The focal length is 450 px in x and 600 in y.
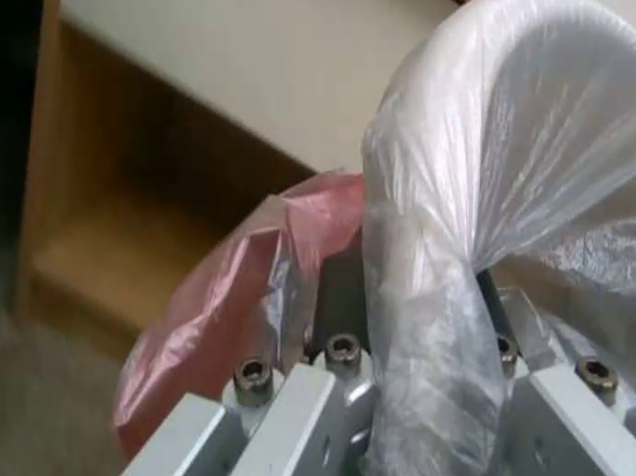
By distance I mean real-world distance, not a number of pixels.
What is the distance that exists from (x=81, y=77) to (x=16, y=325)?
21.3 centimetres

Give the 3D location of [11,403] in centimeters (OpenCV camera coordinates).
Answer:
(-29.0, 11.8, 44.7)

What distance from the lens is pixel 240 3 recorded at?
0.349 m

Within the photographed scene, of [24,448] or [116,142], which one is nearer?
[24,448]

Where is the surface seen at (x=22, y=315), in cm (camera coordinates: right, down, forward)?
(-31.1, 6.1, 49.6)

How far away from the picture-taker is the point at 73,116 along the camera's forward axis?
17.41 inches

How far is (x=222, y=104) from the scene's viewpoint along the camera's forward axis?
38.1 cm

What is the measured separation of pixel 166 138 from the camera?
2.130ft

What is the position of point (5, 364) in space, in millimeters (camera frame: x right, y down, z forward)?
(-307, 94, 464)

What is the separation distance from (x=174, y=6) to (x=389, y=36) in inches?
6.65

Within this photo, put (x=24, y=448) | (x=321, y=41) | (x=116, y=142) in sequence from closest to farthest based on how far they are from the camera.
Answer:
(x=321, y=41) < (x=24, y=448) < (x=116, y=142)

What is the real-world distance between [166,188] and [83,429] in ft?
0.833

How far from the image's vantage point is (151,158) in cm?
64.0

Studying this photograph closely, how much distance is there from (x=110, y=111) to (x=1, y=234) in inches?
6.97

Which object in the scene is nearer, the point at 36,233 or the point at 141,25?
the point at 141,25

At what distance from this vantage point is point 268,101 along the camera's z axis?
0.373 metres

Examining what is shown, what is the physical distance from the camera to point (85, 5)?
37.2 centimetres

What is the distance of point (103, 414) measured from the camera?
0.479 m

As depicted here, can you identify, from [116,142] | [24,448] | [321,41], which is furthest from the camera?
[116,142]

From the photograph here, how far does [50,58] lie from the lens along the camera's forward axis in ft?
1.278

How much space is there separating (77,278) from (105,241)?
5.1 cm

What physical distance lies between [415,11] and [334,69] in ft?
0.229
